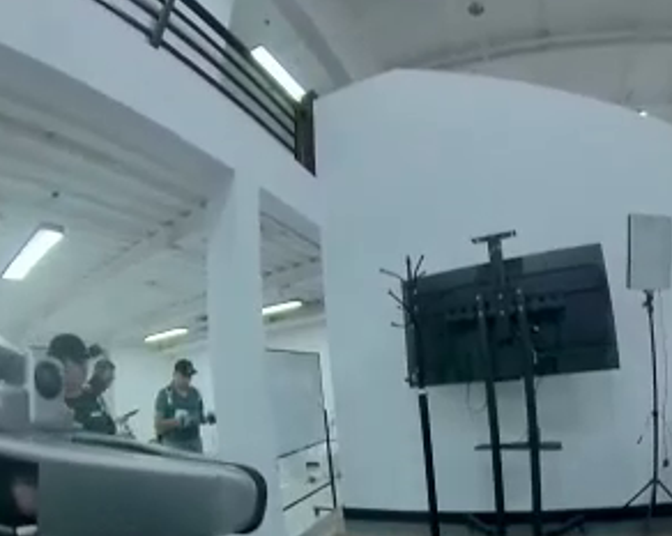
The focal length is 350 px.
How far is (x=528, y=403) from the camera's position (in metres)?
1.457

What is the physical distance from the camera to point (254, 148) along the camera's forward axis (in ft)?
7.635

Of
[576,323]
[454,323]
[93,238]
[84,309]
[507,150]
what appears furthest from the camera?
[84,309]

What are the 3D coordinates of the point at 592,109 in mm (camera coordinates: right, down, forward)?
(1706, -1249, 2119)

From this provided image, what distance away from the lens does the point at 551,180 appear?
210.5cm

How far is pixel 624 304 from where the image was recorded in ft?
5.504

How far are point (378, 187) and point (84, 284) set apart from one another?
3353mm

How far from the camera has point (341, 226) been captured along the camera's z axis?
2750mm

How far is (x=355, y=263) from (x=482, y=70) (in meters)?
4.502

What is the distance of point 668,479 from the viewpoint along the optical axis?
1210mm

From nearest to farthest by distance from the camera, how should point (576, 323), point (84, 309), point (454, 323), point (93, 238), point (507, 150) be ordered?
point (576, 323) → point (454, 323) → point (507, 150) → point (93, 238) → point (84, 309)

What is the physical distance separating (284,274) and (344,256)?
1.724 meters

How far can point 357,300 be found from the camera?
251.4cm

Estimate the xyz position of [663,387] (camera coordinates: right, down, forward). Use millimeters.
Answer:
(1899, 553, 1409)

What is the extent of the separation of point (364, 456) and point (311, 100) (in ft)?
10.415

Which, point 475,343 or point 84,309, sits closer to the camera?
point 475,343

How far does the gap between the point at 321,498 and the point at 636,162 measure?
4055 millimetres

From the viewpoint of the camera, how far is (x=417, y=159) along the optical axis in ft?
8.482

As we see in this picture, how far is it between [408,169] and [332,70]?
2.356 m

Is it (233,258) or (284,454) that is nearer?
(233,258)

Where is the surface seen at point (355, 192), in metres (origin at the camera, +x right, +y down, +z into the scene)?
(0.142, -0.582, 2.766)

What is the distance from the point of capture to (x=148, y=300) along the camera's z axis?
4654 millimetres

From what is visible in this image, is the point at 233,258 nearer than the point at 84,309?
Yes
